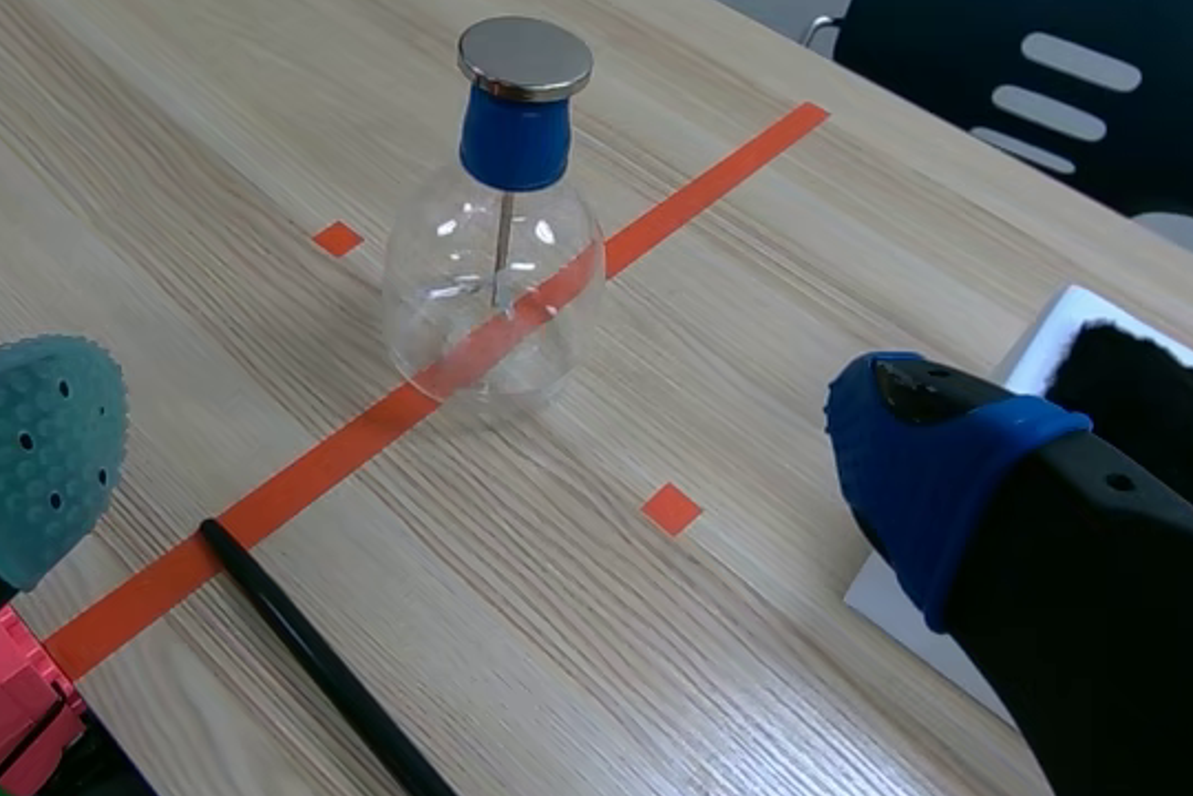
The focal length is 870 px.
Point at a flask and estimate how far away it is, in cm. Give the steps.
Location: (493, 259)
Edges: (494, 18), (494, 405)
Span in the image = 405 - 18 = 387 px
Actual span: about 15.4 cm
Distance = focal length * actual span / span in the image = 870 * 15.4 / 387 = 34.6 cm
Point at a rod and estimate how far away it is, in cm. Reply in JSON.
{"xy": [317, 660], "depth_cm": 29.5}
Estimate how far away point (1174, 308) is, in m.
0.496
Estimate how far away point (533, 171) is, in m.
0.311
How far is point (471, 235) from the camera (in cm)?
32.6
